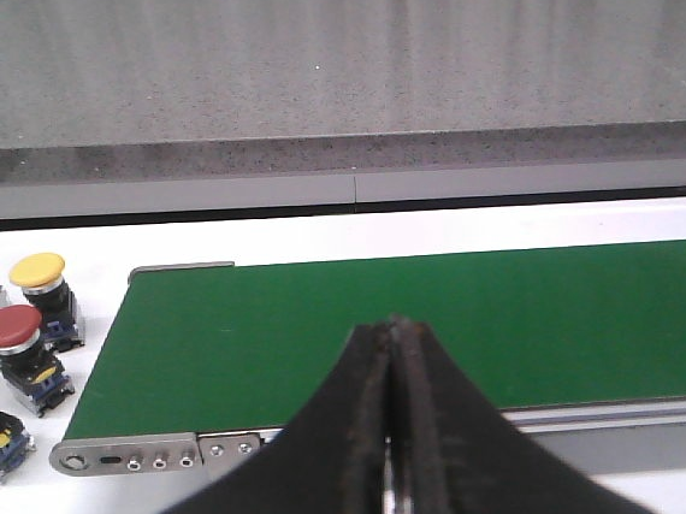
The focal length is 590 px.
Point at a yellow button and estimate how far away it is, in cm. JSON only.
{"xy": [36, 271], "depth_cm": 44.5}
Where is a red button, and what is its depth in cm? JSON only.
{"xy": [19, 319], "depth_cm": 40.2}
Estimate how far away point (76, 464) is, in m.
0.330
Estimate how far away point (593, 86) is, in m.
0.661
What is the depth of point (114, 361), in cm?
37.7
